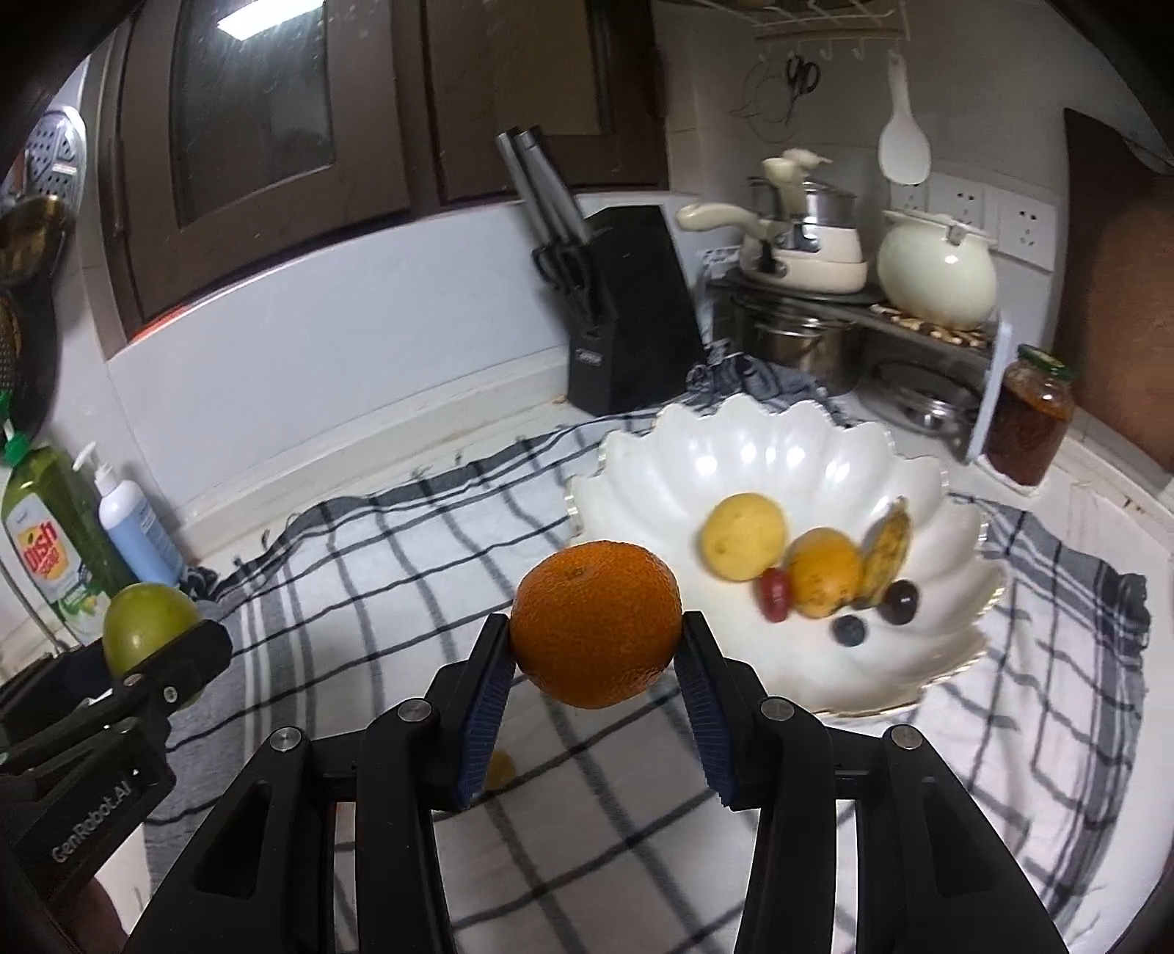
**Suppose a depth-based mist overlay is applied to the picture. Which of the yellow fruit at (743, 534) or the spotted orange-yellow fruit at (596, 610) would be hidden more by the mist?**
the yellow fruit

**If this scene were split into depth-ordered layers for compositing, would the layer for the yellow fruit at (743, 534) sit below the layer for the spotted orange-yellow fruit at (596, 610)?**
yes

